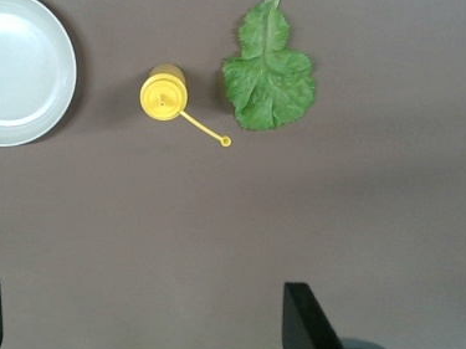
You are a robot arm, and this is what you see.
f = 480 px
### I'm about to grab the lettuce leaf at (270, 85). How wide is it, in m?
about 0.098m

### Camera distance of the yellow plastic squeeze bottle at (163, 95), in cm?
about 47.2cm

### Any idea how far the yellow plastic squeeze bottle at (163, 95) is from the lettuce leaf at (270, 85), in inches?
about 7.5in

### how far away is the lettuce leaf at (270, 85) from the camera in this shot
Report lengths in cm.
about 61.0cm

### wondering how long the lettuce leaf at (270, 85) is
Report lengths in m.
about 0.142m

